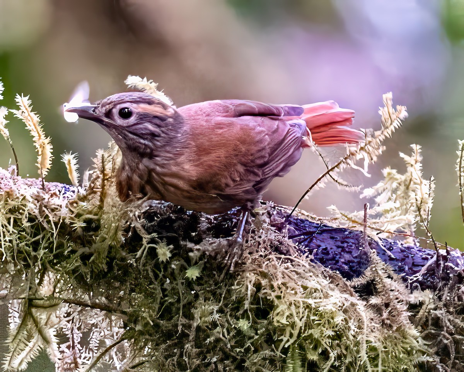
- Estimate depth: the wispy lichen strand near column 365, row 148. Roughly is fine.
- 0.23 m
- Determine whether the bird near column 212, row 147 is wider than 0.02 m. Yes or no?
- Yes
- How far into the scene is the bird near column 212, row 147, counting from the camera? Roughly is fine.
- 0.22 m
